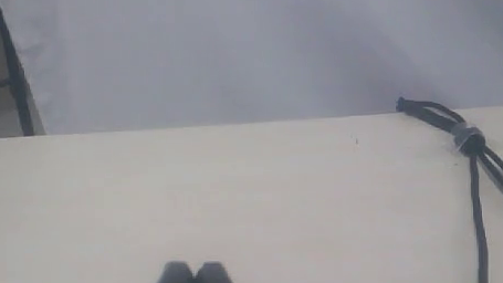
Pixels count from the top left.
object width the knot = 3 centimeters
